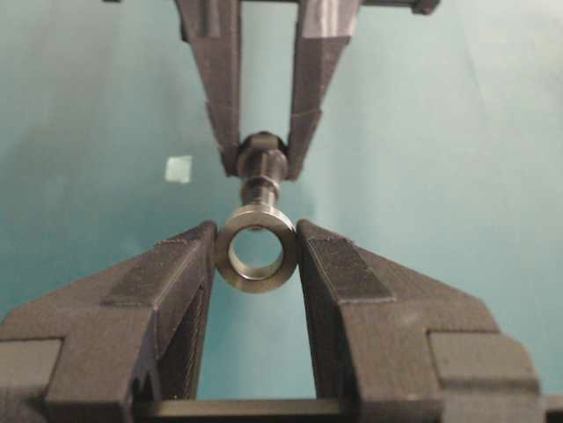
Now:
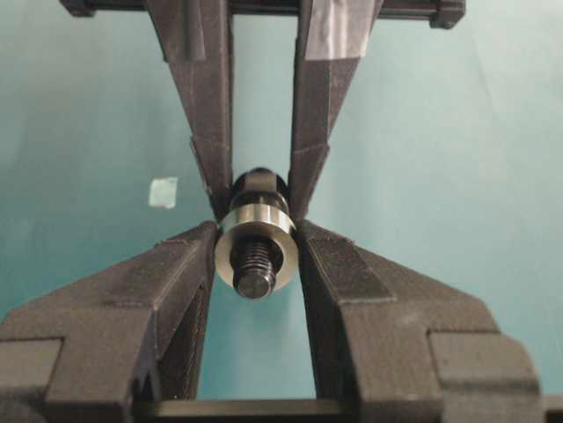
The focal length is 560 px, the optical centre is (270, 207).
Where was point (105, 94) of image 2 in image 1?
[125, 81]
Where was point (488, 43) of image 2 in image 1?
[478, 39]
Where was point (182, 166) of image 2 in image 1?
[195, 145]
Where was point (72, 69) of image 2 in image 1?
[95, 58]
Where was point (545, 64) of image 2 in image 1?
[532, 59]
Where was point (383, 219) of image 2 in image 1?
[377, 195]
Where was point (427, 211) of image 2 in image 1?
[417, 188]
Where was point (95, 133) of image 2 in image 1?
[117, 115]
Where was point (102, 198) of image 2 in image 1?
[123, 172]
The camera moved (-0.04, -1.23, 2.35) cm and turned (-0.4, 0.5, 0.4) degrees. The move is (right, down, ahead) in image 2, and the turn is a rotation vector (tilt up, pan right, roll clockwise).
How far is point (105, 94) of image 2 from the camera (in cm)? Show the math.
Same point in image 1: (125, 81)
Lens distortion: small
With the camera's turn undone = (125, 81) rotated by (0.4, -0.5, -0.4) degrees = (119, 78)
Disparity in y = 78 - 94 = -16 px
Pixels from centre = 78 - 207 = -129 px
Depth = (focal length × move down - pixels from centre × move ahead) / disparity = (560 × (-1.23) - (-129) × 2.35) / (-16) = (-688.8 - (-303.15)) / (-16) = -385.65 / (-16) = 24.1 cm
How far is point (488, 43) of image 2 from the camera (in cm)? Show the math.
Same point in image 1: (478, 39)
Lens distortion: small
With the camera's turn undone = (478, 39) rotated by (0.4, -0.5, -0.4) degrees = (472, 34)
Disparity in x = 472 - 488 = -16 px
Pixels from centre = 472 - 270 = 202 px
Depth = (focal length × move right - pixels from centre × move ahead) / disparity = (560 × (-0.04) - 202 × 2.35) / (-16) = (-22.4 - 474.7) / (-16) = -497.1 / (-16) = 31.1 cm
